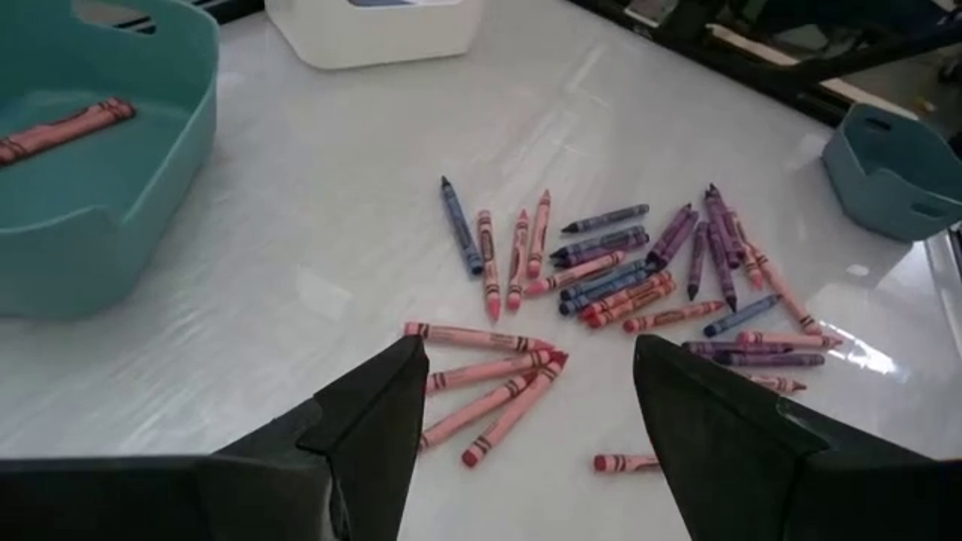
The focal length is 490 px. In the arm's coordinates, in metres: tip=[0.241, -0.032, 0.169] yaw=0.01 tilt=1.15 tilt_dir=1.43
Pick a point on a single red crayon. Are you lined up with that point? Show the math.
Single red crayon: at (65, 129)
Where the gripper would land if lowered straight down: below the picture
Offset right in the picture ≈ -0.257 m
Offset up in the picture ≈ 0.235 m
Picture right, in the arm's axes = (cos(yaw), sin(yaw)) = (cos(0.01), sin(0.01)) = (1.000, 0.010)
Picture up, in the arm's axes = (-sin(yaw), cos(yaw)) = (-0.010, 1.000)
Move = offset right × picture right + offset up × picture up = -0.257 × (1.000, 0.010) + 0.235 × (-0.010, 1.000) = (-0.259, 0.232) m
New position = tip + move = (0.241, -0.032) + (-0.259, 0.232) = (-0.018, 0.200) m
Length of the move = √((-0.259)² + 0.232²) = 0.348 m
Lined up (within 0.02 m)? 0.348 ≥ 0.02, so no
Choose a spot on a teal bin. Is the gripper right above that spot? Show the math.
Teal bin: at (105, 212)
Where the gripper would land if lowered straight down: below the picture
Offset right in the picture ≈ -0.156 m
Offset up in the picture ≈ 0.106 m
Picture right, in the arm's axes = (cos(yaw), sin(yaw)) = (cos(0.01), sin(0.01)) = (1.000, 0.010)
Picture up, in the arm's axes = (-sin(yaw), cos(yaw)) = (-0.010, 1.000)
Move = offset right × picture right + offset up × picture up = -0.156 × (1.000, 0.010) + 0.106 × (-0.010, 1.000) = (-0.157, 0.104) m
New position = tip + move = (0.241, -0.032) + (-0.157, 0.104) = (0.084, 0.072) m
Length of the move = √((-0.157)² + 0.104²) = 0.188 m
Lined up (within 0.02 m)? 0.188 ≥ 0.02, so no
